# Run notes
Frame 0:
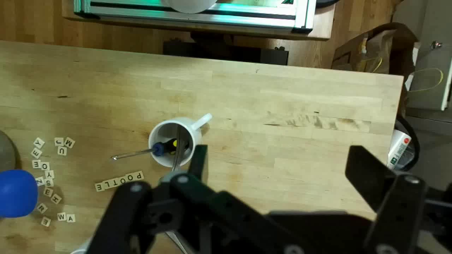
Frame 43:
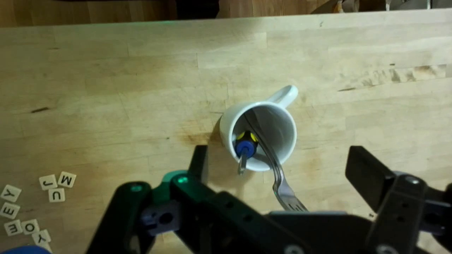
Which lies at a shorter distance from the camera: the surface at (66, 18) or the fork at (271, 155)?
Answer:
the fork at (271, 155)
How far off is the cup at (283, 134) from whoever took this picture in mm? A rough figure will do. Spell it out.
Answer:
three hundred twenty-seven millimetres
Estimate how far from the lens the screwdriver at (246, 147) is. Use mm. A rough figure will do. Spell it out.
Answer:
two hundred eighty-eight millimetres
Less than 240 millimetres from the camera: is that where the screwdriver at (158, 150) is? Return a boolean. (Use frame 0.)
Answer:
false
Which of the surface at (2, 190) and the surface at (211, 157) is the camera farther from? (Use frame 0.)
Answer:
the surface at (211, 157)
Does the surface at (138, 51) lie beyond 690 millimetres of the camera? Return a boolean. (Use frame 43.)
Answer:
false
